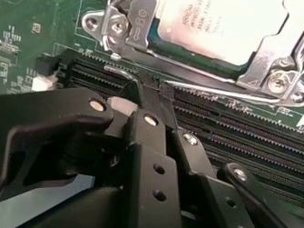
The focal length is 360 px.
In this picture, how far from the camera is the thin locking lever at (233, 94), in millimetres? That's 160 millimetres.
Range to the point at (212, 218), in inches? 3.5 inches from the camera.
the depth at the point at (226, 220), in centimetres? Roughly 8.7 centimetres.
